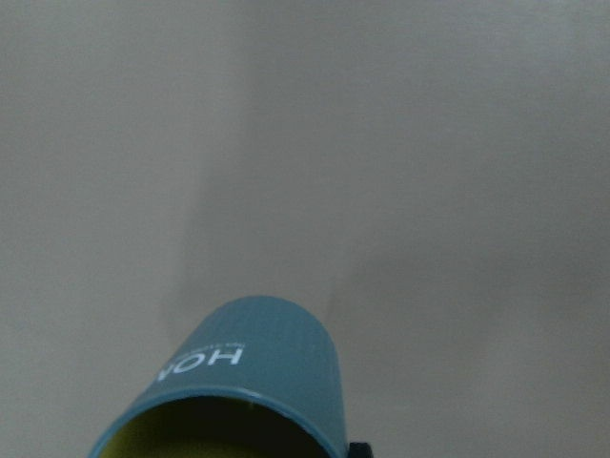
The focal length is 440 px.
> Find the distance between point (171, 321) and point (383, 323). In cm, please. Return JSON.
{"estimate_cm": 13.3}
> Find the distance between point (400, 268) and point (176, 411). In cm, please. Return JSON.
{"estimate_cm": 14.2}
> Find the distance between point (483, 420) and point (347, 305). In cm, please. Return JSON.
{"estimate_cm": 9.7}
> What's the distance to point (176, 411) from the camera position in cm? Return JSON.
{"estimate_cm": 16.6}
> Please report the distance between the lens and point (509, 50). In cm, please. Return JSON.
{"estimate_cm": 23.9}
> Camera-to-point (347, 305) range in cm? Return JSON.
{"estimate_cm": 25.9}
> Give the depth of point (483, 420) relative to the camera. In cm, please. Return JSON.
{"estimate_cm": 24.3}
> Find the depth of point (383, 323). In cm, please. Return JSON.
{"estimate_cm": 25.5}
